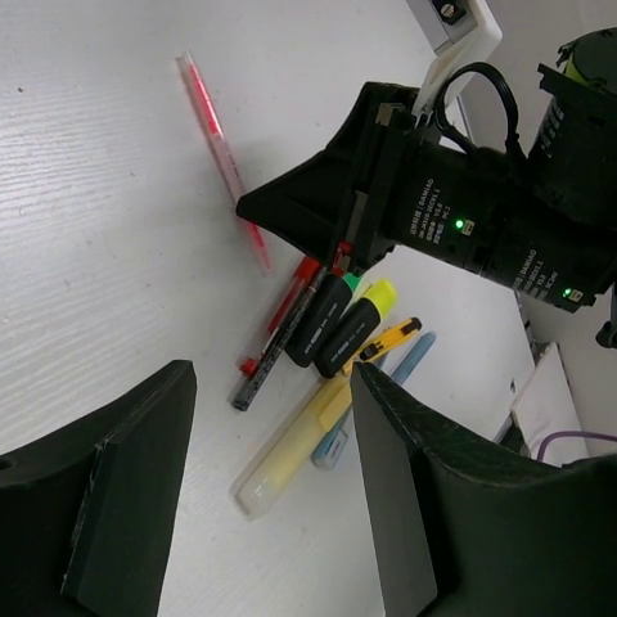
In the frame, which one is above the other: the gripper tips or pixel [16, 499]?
The gripper tips.
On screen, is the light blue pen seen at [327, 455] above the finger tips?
No.
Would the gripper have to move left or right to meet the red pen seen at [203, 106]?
Left.
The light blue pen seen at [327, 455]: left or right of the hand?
Right.
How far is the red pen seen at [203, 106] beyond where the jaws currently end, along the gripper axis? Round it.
Around 23 centimeters.
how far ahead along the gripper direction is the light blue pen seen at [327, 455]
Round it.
Around 7 centimeters.
